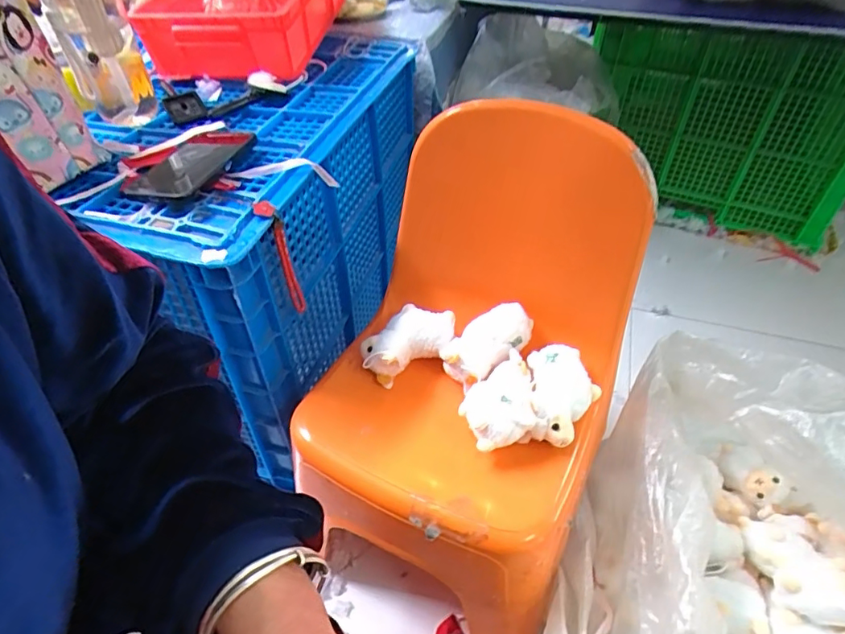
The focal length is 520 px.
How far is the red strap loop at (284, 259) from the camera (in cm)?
58.0
